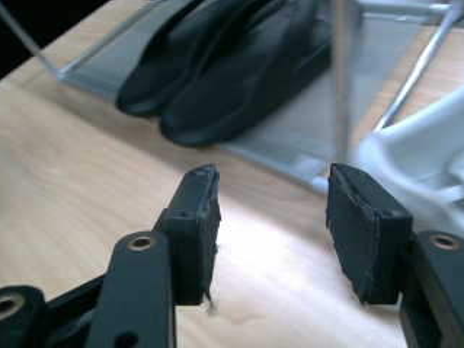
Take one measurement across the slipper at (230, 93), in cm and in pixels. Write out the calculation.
Physical size ≈ 20.0 cm
Edges: (172, 140), (324, 18)
Size in pixels = sqrt((324 - 172)^2 + (140 - 18)^2) = 195 px
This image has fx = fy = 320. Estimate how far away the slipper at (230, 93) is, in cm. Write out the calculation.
Depth = focal length * physical size / size in pixels = 320 * 20.0 / 195 = 32.8 cm
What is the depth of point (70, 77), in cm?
47.1
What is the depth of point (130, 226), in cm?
28.3
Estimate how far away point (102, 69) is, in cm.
46.1
